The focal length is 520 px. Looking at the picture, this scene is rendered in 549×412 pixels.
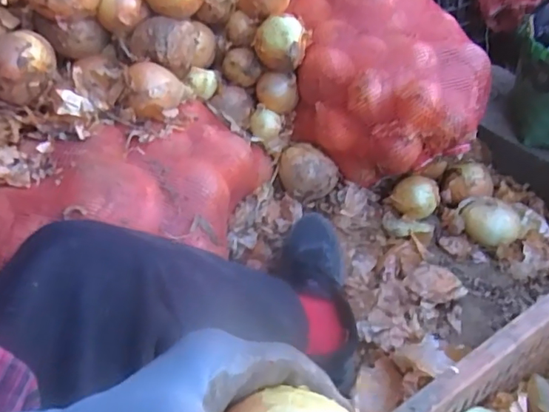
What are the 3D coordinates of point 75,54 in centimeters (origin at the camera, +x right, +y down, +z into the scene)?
(-31.4, -24.3, 80.6)

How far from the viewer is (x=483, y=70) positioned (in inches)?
33.31

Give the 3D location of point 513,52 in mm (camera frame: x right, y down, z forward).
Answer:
(551, -356, 1143)

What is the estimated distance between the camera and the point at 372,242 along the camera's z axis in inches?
33.88

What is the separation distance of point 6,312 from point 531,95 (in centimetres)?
84.3

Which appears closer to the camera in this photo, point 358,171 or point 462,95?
point 462,95

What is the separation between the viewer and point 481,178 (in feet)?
2.949

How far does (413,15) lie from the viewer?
907mm

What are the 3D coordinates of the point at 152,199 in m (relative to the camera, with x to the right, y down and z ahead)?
(-0.155, -0.013, 0.671)

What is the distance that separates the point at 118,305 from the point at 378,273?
0.510 metres

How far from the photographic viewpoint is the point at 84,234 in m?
0.396

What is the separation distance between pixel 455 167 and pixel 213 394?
766mm

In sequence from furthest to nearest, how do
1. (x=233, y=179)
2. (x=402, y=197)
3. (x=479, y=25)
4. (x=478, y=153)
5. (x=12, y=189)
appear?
(x=479, y=25) → (x=478, y=153) → (x=402, y=197) → (x=233, y=179) → (x=12, y=189)

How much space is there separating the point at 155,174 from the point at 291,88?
0.298 metres

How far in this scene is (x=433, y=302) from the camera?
78.1 cm

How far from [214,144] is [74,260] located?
1.429ft

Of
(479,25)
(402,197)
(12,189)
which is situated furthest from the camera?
(479,25)

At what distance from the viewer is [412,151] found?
0.818 metres

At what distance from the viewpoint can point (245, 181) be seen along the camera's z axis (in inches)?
32.46

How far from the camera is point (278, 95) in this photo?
2.890ft

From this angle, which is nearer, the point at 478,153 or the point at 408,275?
the point at 408,275

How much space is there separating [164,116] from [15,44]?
8.49 inches
